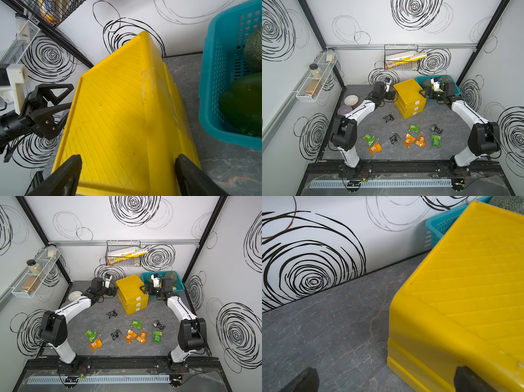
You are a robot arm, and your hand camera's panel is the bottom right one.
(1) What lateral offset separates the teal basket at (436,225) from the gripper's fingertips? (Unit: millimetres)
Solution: 139 millimetres to the right
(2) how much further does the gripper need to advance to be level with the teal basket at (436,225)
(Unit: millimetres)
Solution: 371 millimetres
